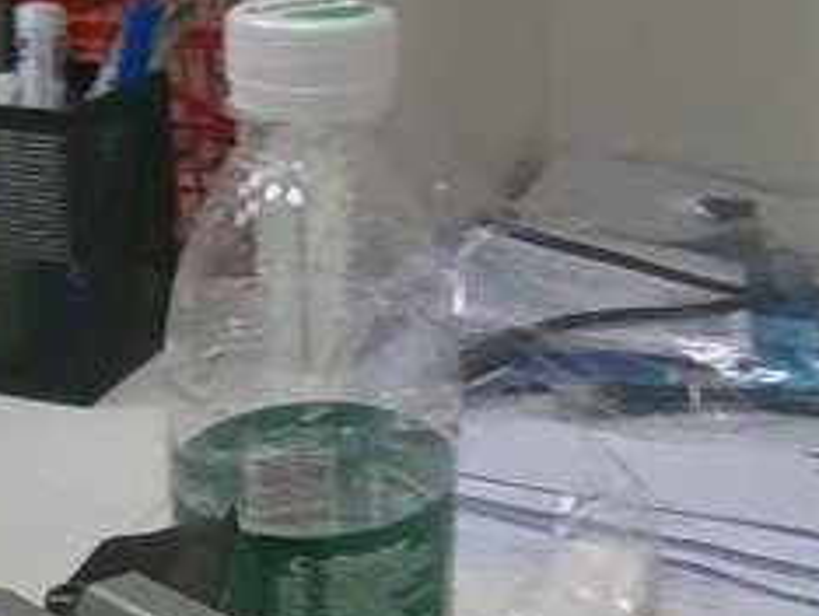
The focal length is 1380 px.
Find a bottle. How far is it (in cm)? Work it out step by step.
Location: (309, 341)
Opposite edges: (169, 327), (453, 327)
Span in the image = 453 - 169 = 284 px
Actual span ~ 5.6 cm
Distance = focal length * actual span / span in the image = 1380 * 5.6 / 284 = 27.2 cm
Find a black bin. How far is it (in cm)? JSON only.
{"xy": [36, 215], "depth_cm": 47.0}
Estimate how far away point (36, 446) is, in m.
0.463
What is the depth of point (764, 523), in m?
0.406
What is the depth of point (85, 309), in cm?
48.0
